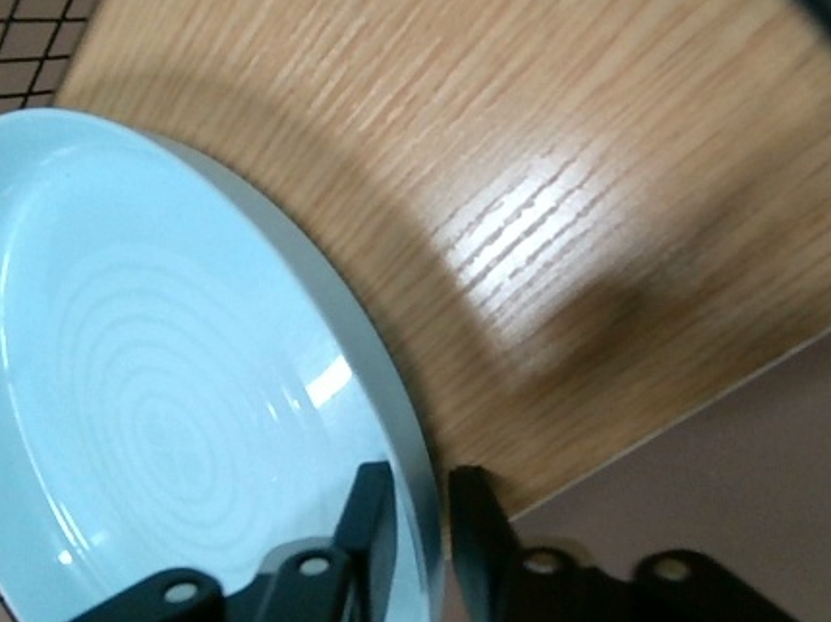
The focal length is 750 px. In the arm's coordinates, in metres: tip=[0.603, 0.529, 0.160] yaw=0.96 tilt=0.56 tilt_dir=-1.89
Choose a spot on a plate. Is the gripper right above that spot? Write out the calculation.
Plate: pixel (159, 389)
Going straight down, the gripper lands at: (431, 504)
Error right in the image ≈ -0.082 m
Error up in the image ≈ 0.010 m
Image right, in the arm's axes = (cos(yaw), sin(yaw)) = (cos(0.96), sin(0.96)) = (0.574, 0.819)
Image up, in the arm's axes = (-sin(yaw), cos(yaw)) = (-0.819, 0.574)
Move = error right * image right + error up * image up = -0.082 * (0.574, 0.819) + 0.010 * (-0.819, 0.574) = (-0.055, -0.061) m
Target = tip + move = (0.603, 0.529) + (-0.055, -0.061) = (0.548, 0.468) m
Length of the move = sqrt((-0.055)^2 + (-0.061)^2) = 0.082 m
Lined up (within 0.02 m)? 0.082 >= 0.02, so no
